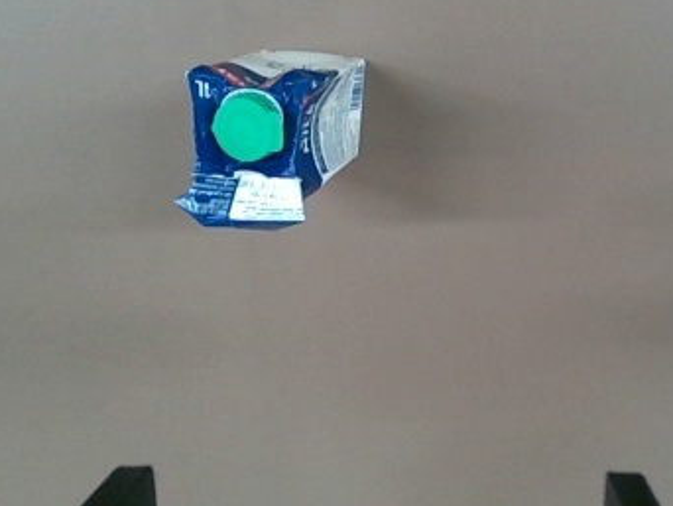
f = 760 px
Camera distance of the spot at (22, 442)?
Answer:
~673 mm
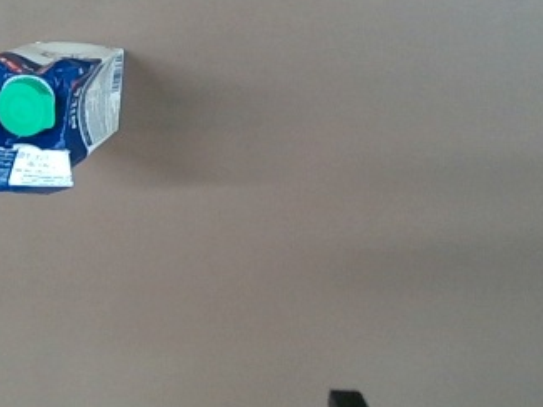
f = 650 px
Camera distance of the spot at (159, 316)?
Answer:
~601 mm
